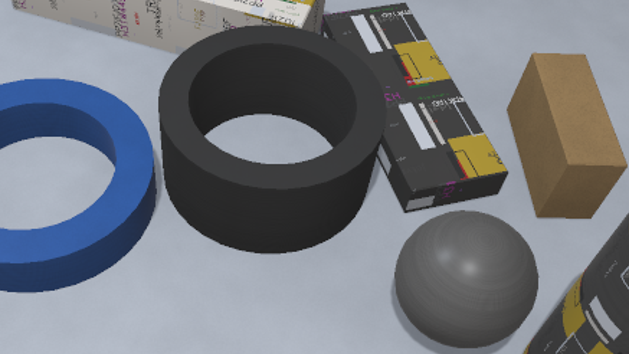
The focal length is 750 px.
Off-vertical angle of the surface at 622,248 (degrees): 0
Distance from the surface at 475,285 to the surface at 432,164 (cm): 9
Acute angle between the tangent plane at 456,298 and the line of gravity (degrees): 38
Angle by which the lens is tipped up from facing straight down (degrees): 40
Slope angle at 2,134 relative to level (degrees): 90
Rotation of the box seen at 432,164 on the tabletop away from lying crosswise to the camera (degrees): 71
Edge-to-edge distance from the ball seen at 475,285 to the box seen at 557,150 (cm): 5
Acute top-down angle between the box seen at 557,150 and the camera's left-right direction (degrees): 87
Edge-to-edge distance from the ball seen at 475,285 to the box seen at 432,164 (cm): 3
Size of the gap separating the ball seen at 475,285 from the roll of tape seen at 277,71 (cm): 3
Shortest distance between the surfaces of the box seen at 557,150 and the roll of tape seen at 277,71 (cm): 8
